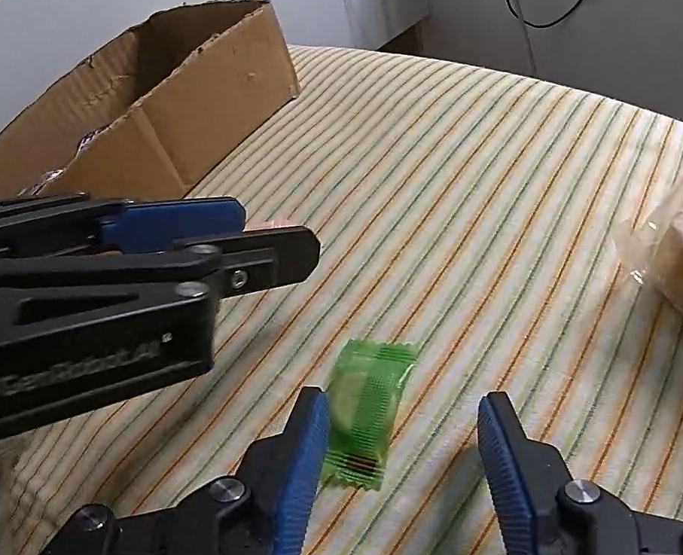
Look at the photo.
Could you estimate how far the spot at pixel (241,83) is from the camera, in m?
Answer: Roughly 0.233 metres from the viewpoint.
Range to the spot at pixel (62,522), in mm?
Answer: Looks like 138 millimetres.
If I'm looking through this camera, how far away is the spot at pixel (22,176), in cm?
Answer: The camera is 28.4 centimetres from the spot at pixel (22,176).
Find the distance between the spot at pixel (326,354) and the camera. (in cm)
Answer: 15.6 centimetres or so.
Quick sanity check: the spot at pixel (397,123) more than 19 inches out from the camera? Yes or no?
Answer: No.
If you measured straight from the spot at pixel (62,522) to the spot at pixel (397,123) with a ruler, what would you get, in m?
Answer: The distance is about 0.235 metres.
